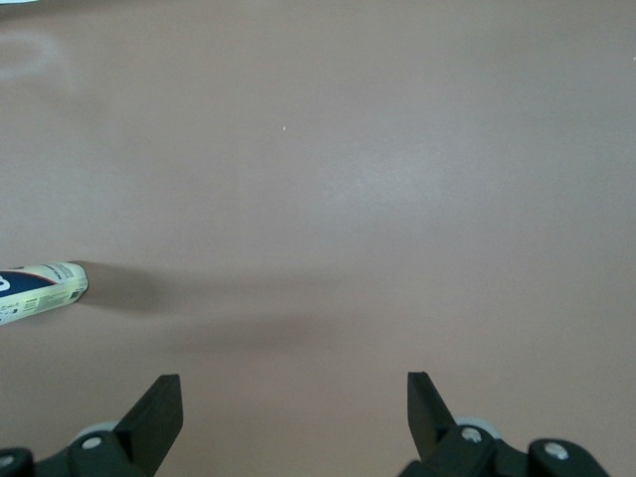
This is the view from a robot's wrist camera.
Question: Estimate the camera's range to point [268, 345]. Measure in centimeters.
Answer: That's 65.6 centimeters.

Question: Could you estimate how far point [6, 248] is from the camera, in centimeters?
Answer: Its depth is about 66.1 centimeters.

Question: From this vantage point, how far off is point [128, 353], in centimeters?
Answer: Estimated at 66.5 centimeters.

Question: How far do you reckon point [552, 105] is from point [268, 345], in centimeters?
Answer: ~61.2 centimeters

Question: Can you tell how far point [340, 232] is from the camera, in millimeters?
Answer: Its depth is about 642 millimeters.

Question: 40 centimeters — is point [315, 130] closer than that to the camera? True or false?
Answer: false

